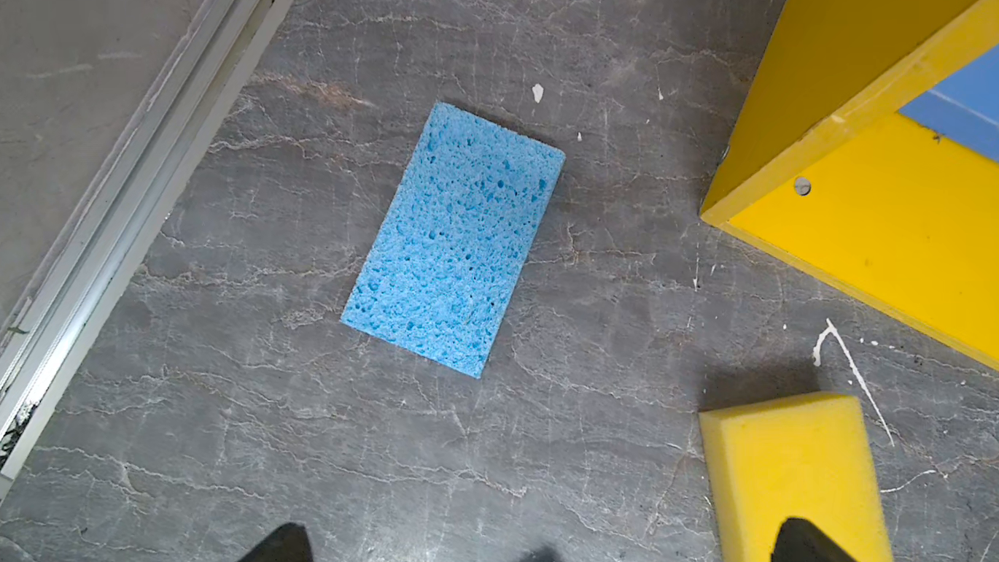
After rotating the photo 90 degrees counterclockwise, is the blue sponge @ [441, 269] lower or higher than the yellow sponge @ [787, 449]?
a) lower
b) higher
a

From the camera's view, is it untrue that the yellow sponge @ [787, 449] is not to the right of the blue sponge @ [441, 269]?
a) no
b) yes
b

Treating the picture as a map oriented with north at the top, which is further south: the blue sponge @ [441, 269] or the yellow sponge @ [787, 449]?
a) the yellow sponge
b) the blue sponge
a

